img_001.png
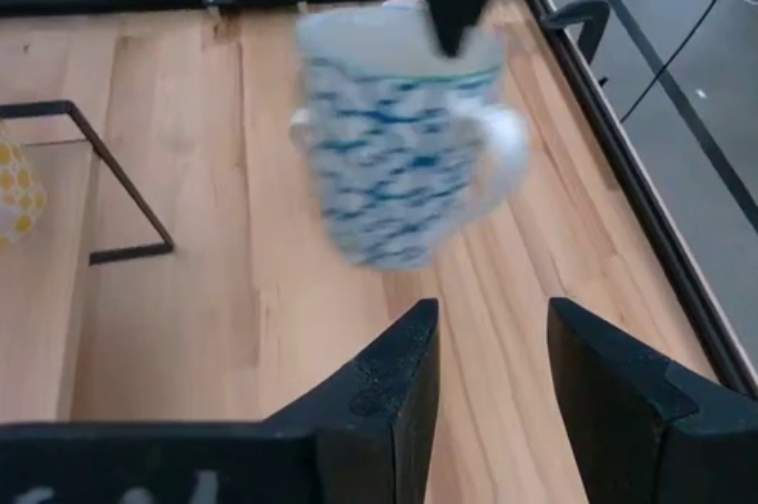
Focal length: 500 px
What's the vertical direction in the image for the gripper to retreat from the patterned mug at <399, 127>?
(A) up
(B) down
(B) down
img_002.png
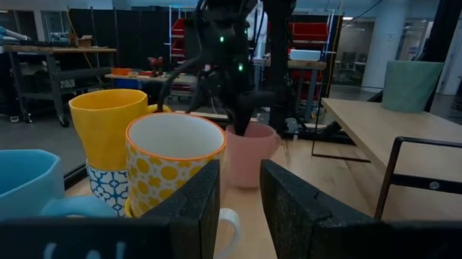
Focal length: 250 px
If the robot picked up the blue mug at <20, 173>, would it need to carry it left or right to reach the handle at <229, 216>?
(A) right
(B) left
(A) right
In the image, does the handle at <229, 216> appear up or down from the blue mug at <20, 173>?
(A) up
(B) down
(B) down
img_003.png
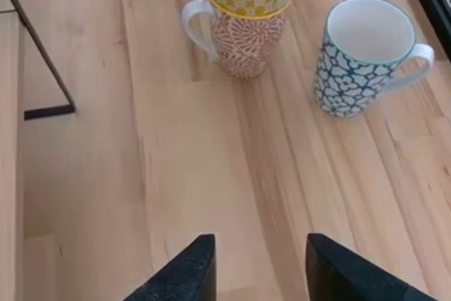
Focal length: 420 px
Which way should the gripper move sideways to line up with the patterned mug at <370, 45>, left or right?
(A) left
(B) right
(B) right
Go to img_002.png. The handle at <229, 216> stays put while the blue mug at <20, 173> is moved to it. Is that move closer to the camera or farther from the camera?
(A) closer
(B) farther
(B) farther
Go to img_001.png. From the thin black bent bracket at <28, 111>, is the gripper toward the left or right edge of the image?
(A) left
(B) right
(B) right
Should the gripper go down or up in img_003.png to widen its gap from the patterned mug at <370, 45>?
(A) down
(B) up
(A) down
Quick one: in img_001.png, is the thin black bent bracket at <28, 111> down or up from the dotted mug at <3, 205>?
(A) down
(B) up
(B) up
